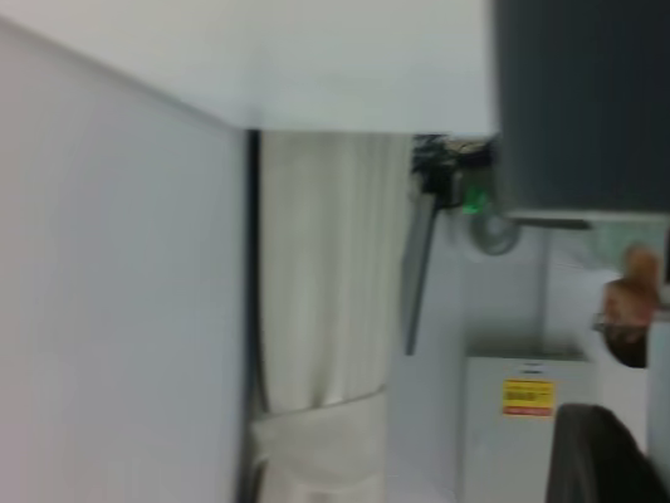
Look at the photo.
how far between point (130, 321) and point (469, 359)
1. 1.907 m 2. 5.213 m 3. 3.153 m 4. 1.154 m
1
From this vantage point, how far off is point (571, 423)?
1. 0.117 m 2. 0.221 m
1
What's the range from the camera to point (469, 359)?
1. 4.876 m 2. 10.158 m 3. 2.341 m 4. 1.123 m
3
Distance of point (162, 111) from the lens?
1. 0.253 m 2. 0.553 m
2
what is distance of point (336, 401) to the camera
1. 1.225 m 2. 0.841 m
2
